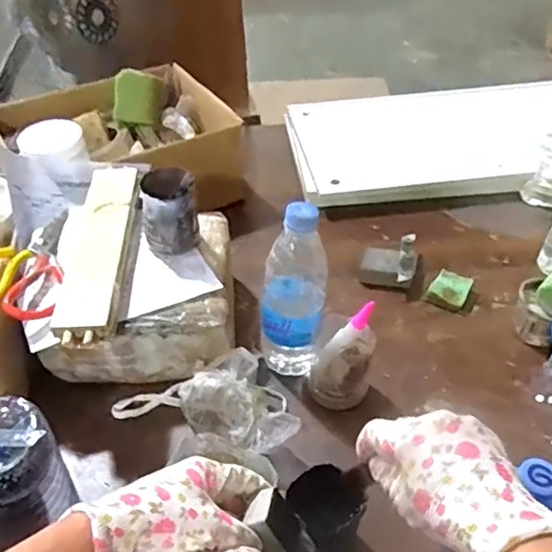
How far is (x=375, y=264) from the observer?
807 millimetres

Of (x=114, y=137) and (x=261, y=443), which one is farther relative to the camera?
(x=114, y=137)

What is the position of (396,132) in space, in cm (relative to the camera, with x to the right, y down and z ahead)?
(19.8, -23.2, 104.6)

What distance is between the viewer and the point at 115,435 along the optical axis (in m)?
0.632

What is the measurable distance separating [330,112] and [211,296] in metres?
0.573

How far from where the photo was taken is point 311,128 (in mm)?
1053

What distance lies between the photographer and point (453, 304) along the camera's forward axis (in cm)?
76.9

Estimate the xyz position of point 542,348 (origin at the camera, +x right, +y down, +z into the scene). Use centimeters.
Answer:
(31.2, 8.7, 71.2)

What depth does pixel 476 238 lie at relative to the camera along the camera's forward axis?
0.872m

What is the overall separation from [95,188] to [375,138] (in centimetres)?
49.2

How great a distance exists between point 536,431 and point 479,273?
0.832ft

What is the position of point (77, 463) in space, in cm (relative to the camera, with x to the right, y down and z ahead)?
(-20.9, 19.7, 60.6)

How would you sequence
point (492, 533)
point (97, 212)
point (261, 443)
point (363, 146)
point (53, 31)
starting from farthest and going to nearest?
1. point (53, 31)
2. point (363, 146)
3. point (97, 212)
4. point (261, 443)
5. point (492, 533)

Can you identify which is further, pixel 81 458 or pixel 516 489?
pixel 81 458

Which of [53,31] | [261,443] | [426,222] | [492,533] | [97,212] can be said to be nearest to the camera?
[492,533]

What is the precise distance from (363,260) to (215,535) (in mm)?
510

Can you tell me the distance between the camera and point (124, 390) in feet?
2.188

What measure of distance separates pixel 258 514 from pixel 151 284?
32.7 cm

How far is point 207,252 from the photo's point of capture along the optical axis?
705mm

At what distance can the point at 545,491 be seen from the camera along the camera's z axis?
43.6 centimetres

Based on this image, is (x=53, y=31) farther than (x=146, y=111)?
Yes

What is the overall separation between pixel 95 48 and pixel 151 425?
0.823 metres

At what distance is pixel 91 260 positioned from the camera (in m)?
0.705
